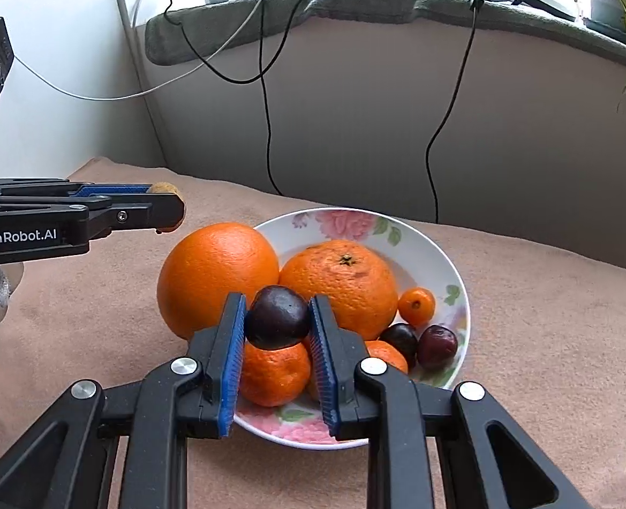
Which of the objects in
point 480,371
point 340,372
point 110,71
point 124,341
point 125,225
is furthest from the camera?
point 110,71

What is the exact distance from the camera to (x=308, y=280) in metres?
0.178

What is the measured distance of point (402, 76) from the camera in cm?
32.5

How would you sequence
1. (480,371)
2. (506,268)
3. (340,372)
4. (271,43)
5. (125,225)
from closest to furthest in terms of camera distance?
1. (340,372)
2. (125,225)
3. (480,371)
4. (506,268)
5. (271,43)

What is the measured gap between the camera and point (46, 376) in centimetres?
18.8

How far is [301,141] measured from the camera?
0.433m

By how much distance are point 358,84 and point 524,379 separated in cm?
34.3

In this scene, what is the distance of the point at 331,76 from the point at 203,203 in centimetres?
21.3

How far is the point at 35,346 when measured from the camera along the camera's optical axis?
20.6 cm

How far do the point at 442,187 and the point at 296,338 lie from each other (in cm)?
35.5

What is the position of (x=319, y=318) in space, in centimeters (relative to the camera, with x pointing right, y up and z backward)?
(0.3, -2.1, -10.9)

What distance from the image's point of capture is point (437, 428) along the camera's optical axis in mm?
72

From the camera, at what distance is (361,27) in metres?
0.302

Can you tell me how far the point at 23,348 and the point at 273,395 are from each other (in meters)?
0.241

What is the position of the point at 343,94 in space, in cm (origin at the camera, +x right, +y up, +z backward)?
(4.1, 19.2, -36.5)

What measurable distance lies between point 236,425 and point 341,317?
94 millimetres

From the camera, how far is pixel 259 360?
6.10 inches

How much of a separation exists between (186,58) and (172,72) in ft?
0.151

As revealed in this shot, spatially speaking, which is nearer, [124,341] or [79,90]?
[124,341]

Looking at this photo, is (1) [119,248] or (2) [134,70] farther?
(2) [134,70]

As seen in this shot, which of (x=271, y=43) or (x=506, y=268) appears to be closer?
(x=506, y=268)

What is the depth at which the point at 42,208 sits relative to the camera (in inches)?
3.64

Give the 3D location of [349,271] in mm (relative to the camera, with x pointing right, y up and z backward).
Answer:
(20, -10, -179)
